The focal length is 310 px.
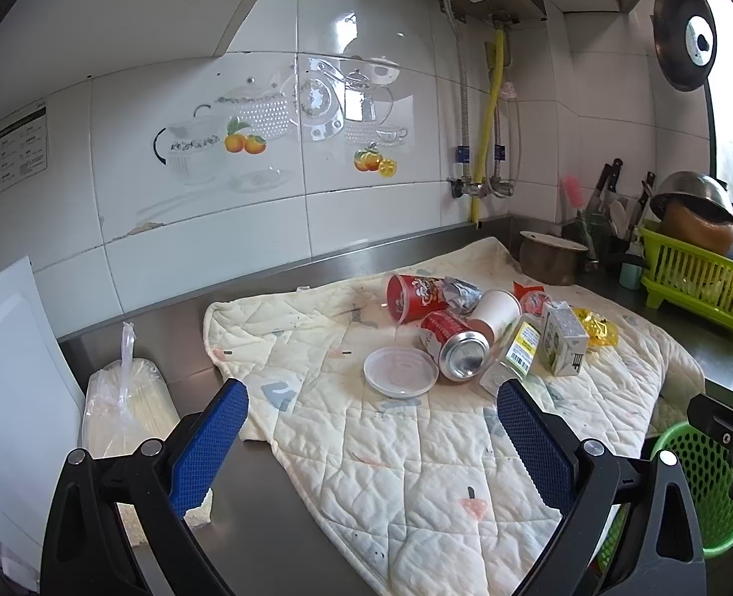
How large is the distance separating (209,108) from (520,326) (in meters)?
0.531

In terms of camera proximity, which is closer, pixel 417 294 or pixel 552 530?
pixel 552 530

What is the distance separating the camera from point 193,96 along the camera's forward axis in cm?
31.6

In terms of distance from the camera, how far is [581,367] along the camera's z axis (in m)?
0.342

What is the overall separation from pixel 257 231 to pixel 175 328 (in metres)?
0.193

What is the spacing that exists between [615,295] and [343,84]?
0.750 m

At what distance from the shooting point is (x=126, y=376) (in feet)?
0.812

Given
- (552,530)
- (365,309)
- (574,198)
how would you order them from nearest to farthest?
(552,530) → (365,309) → (574,198)

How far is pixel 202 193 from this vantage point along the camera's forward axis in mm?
380

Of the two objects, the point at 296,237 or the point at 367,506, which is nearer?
the point at 367,506

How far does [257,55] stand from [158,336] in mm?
447

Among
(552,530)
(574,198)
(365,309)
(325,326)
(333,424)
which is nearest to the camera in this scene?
(552,530)

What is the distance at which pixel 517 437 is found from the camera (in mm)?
88

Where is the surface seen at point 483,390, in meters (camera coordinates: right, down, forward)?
(0.146, 0.117, 0.357)

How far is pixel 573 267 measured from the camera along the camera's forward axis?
602mm

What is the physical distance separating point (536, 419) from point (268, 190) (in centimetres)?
46.0

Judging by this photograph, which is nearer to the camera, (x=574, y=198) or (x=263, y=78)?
(x=263, y=78)

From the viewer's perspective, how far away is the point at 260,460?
28.2 cm

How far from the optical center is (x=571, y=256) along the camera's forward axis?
1.928ft

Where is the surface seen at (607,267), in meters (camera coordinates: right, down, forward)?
(0.712, -0.087, 0.711)

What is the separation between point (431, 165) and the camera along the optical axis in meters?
0.619

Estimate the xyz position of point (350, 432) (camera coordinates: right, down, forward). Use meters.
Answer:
(-0.017, 0.145, 0.312)

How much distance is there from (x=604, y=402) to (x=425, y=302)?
31.9 cm
